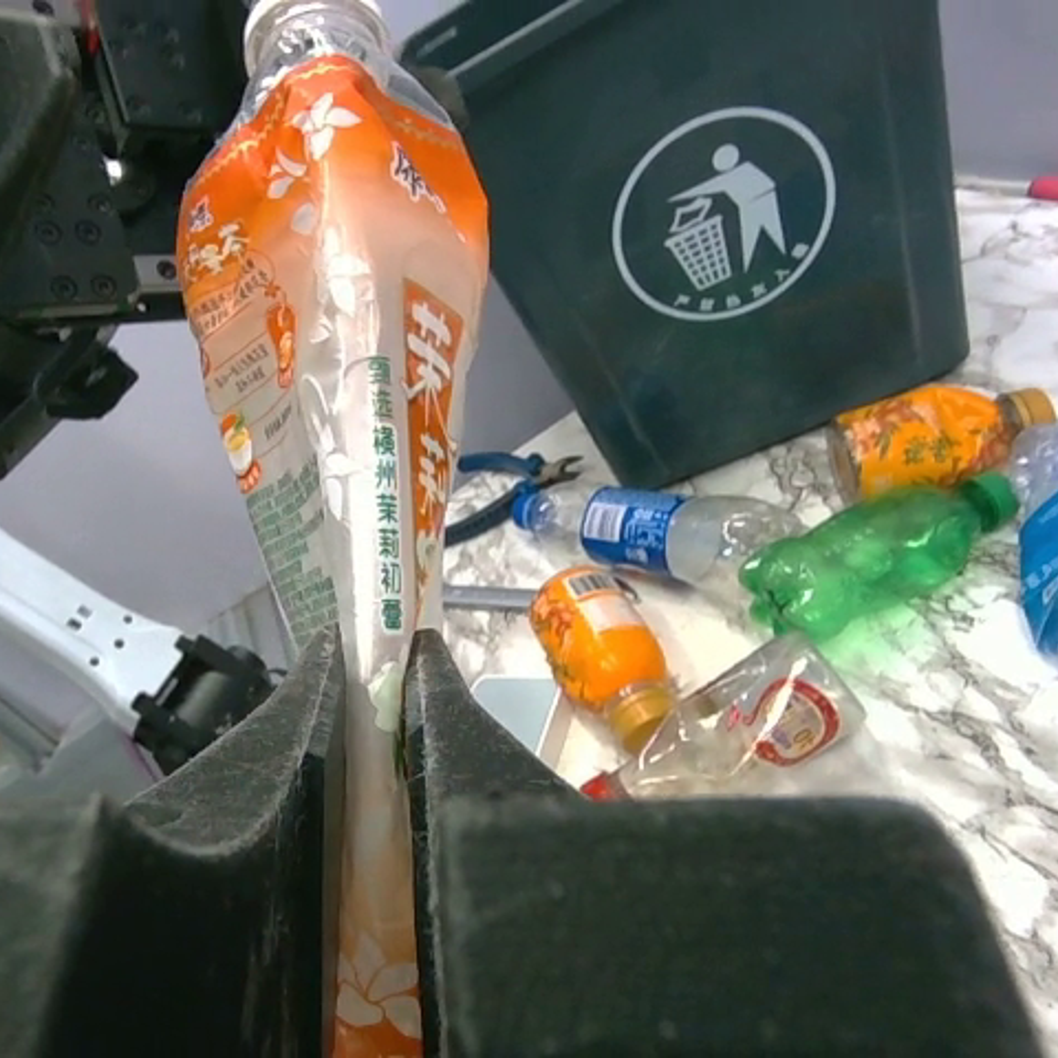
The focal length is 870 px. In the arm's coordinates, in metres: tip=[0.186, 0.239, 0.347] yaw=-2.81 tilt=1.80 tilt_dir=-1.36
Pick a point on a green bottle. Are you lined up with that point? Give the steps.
Green bottle: pixel (884, 552)
Going straight down, the gripper lands at: (389, 648)
Offset right in the picture ≈ 0.146 m
Offset up in the picture ≈ 0.261 m
Picture right, in the arm's axes = (cos(yaw), sin(yaw)) = (cos(-2.81), sin(-2.81)) = (-0.946, -0.326)
Picture up, in the arm's axes = (-sin(yaw), cos(yaw)) = (0.326, -0.946)
Move = offset right × picture right + offset up × picture up = 0.146 × (-0.946, -0.326) + 0.261 × (0.326, -0.946) = (-0.053, -0.295) m
Goal = tip + move = (0.186, 0.239) + (-0.053, -0.295) = (0.133, -0.056) m
Length of the move = √((-0.053)² + (-0.295)²) = 0.300 m
Lined up (within 0.02 m)? 0.300 ≥ 0.02, so no
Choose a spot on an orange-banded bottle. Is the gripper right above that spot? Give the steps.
Orange-banded bottle: pixel (605, 655)
Going straight down, the gripper lands at: (389, 648)
Offset right in the picture ≈ -0.015 m (measured in the arm's xy plane; from this camera angle, the point appears right of the landing spot)
Offset up in the picture ≈ 0.264 m
Picture right, in the arm's axes = (cos(yaw), sin(yaw)) = (cos(-2.81), sin(-2.81)) = (-0.946, -0.326)
Picture up, in the arm's axes = (-sin(yaw), cos(yaw)) = (0.326, -0.946)
Move = offset right × picture right + offset up × picture up = -0.015 × (-0.946, -0.326) + 0.264 × (0.326, -0.946) = (0.100, -0.245) m
Goal = tip + move = (0.186, 0.239) + (0.100, -0.245) = (0.286, -0.006) m
Length of the move = √(0.100² + (-0.245)²) = 0.265 m
Lined up (within 0.02 m)? 0.265 ≥ 0.02, so no
